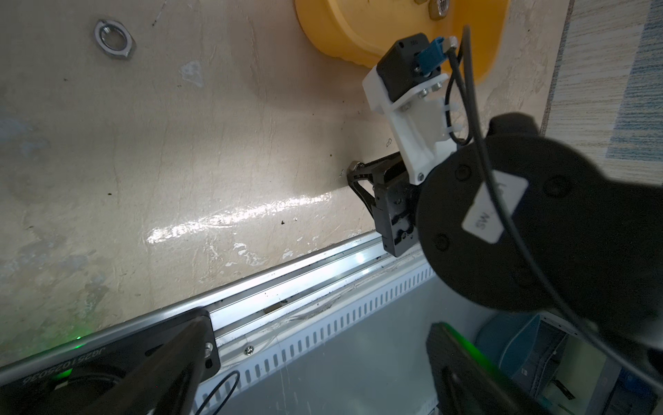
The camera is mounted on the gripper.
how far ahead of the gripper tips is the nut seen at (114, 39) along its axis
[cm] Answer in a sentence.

In the pointing direction, the distance still to close between the jaws and the nut seen at (114, 39) is 11.5 cm.

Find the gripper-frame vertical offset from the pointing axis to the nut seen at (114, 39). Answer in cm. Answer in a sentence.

In the end effector's frame, the vertical correction needed to align with the nut seen at (114, 39) is 10.8 cm up.

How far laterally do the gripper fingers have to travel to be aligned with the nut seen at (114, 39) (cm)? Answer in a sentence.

To be in line with the nut seen at (114, 39), the fingertips should slide 13.4 cm left.

